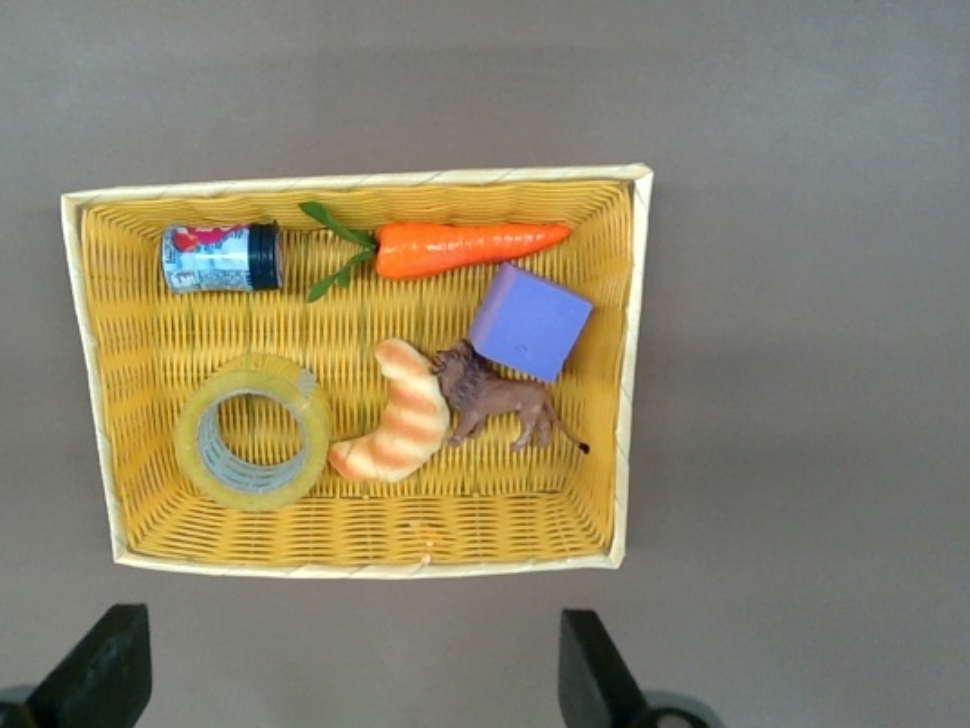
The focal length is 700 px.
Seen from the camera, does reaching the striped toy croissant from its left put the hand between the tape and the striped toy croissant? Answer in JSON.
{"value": "yes"}
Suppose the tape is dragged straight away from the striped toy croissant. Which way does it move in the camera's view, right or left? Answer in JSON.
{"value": "left"}
